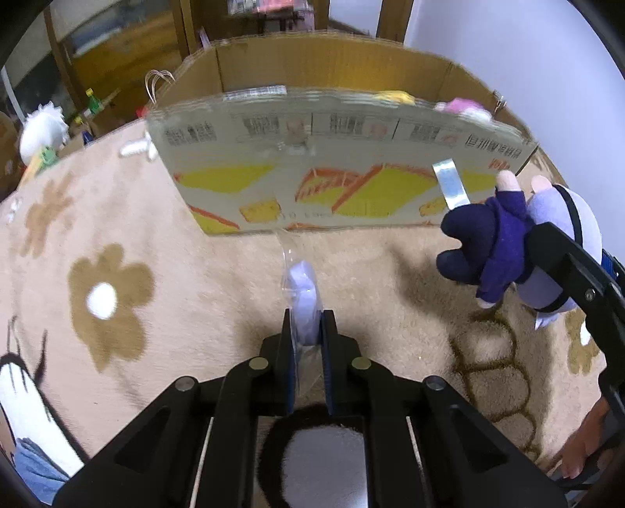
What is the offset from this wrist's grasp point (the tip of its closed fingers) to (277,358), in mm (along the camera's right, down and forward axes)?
(-10, 0, -55)

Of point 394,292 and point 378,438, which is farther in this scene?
point 394,292

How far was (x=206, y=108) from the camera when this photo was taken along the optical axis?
98 mm

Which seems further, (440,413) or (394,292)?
(394,292)

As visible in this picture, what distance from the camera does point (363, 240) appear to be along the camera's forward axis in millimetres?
206

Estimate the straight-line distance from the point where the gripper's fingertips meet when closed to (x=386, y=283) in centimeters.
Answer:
8.7

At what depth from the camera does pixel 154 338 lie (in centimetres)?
15.4

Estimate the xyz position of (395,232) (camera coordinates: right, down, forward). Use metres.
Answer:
(0.079, -0.021, 0.212)

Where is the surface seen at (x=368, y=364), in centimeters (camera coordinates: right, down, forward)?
(1.9, 3.5, 7.0)

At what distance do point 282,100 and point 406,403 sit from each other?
134 millimetres

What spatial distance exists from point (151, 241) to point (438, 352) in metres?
0.27

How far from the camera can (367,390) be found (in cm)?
6.0

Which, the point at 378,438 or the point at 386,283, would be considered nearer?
the point at 378,438

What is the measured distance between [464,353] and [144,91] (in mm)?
1548

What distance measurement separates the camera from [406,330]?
172 millimetres

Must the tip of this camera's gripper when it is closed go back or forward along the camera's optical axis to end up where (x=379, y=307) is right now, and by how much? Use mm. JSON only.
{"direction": "forward", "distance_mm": 49}

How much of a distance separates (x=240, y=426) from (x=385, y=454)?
0.112 ft

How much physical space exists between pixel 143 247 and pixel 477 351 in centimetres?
31.7

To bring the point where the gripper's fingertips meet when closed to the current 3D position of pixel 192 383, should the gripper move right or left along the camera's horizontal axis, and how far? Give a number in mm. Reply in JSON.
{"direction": "left", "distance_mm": 35}

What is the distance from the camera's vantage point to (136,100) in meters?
0.85

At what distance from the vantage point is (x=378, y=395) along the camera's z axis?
0.06 meters

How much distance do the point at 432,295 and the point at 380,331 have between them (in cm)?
5.8

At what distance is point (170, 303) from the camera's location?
0.17 meters

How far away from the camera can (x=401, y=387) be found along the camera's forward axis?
6.3cm

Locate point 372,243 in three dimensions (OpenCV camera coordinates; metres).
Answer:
(0.055, -0.010, 0.205)
